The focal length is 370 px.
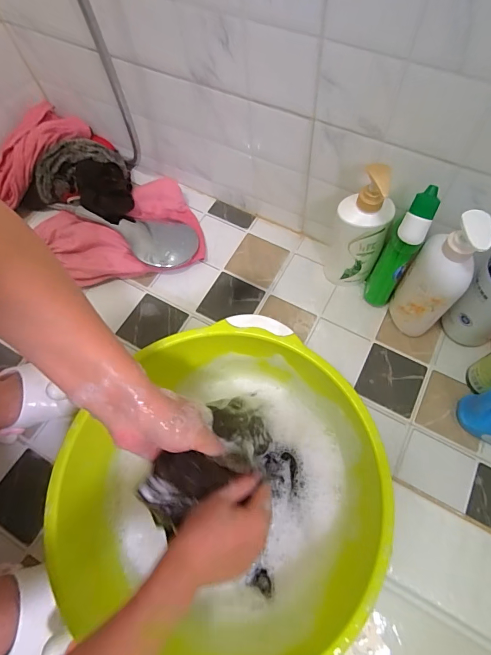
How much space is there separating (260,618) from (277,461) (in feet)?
0.54

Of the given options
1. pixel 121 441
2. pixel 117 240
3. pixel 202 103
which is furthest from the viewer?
pixel 117 240

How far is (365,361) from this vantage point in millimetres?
608

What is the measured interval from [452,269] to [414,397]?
229mm

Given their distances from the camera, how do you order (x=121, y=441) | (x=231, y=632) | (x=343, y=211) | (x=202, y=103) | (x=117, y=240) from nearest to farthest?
(x=121, y=441) < (x=231, y=632) < (x=343, y=211) < (x=202, y=103) < (x=117, y=240)

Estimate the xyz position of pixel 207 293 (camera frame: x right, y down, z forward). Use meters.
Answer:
(-0.067, -0.064, 0.683)

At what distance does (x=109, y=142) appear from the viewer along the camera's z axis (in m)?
0.79

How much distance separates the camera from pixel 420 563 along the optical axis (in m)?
0.50

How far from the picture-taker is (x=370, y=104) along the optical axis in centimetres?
42.8

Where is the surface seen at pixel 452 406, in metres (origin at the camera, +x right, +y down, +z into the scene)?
(0.326, 0.122, 0.571)

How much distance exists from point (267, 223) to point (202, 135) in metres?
0.20

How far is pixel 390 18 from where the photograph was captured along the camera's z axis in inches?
13.35

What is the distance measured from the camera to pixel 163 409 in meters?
0.34

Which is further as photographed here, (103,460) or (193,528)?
(103,460)

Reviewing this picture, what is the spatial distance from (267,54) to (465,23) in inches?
8.90

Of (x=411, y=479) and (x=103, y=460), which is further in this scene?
(x=411, y=479)

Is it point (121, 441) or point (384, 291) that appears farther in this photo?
point (384, 291)

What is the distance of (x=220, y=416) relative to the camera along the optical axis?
0.40 metres

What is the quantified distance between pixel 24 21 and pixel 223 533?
86.3 cm

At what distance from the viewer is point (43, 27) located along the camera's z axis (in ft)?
2.04

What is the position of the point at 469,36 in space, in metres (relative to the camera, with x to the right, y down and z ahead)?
(0.210, -0.273, 0.317)

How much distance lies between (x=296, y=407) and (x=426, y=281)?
0.841ft

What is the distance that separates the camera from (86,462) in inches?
18.07
